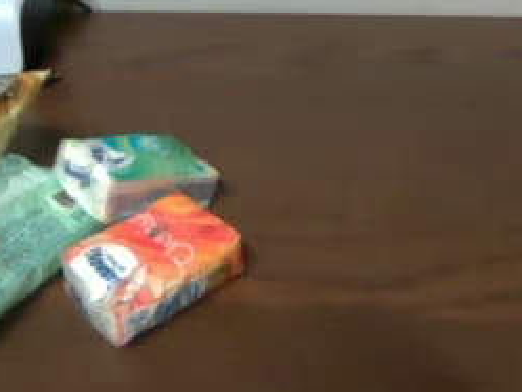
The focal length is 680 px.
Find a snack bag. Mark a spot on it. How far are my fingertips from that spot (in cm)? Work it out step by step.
Where the fingertips would meet: at (216, 368), depth ≈ 9.5 cm
Snack bag: at (143, 269), depth ≈ 29.6 cm
Forward = object depth − fingertip depth = 29.6 − 9.5 = 20.1 cm
Right of the fingertips ≈ -3.2 cm
Down from the fingertips ≈ 3.1 cm
Straight-line distance = √(forward² + right² + down²) = √(20.1² + (-3.2)² + 3.1²) = 20.6 cm
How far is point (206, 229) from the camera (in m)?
0.320
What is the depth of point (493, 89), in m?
0.479
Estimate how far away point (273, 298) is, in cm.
31.9
